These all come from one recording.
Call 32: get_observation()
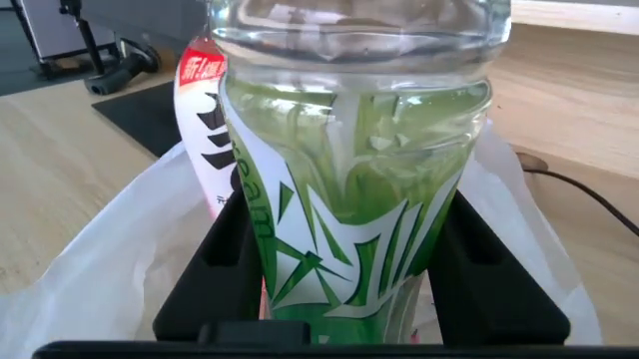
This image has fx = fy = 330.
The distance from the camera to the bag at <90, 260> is 17.2 cm.
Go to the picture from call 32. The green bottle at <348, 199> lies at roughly 7.1 cm from the camera.
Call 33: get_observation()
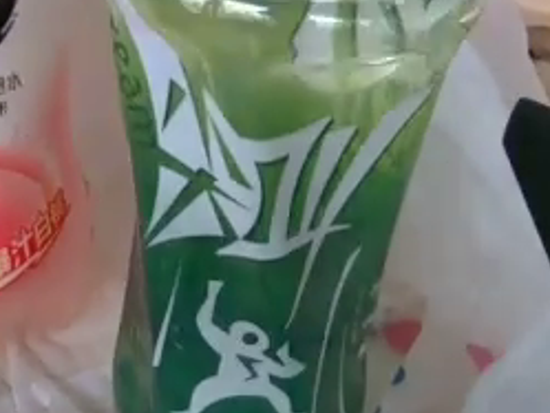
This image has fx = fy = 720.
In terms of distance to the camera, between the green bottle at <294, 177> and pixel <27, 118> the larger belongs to pixel <27, 118>.
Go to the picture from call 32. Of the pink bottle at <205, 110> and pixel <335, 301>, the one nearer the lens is pixel <335, 301>.
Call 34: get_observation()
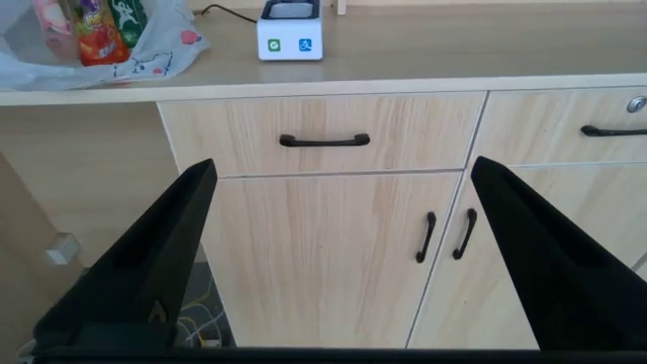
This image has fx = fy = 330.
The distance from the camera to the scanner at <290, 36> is 48.2 cm.
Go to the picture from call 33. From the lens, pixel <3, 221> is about 19.1 cm away.
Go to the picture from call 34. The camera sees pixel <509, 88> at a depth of 47.0 cm.
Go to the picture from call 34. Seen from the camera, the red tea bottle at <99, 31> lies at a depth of 43.9 cm.
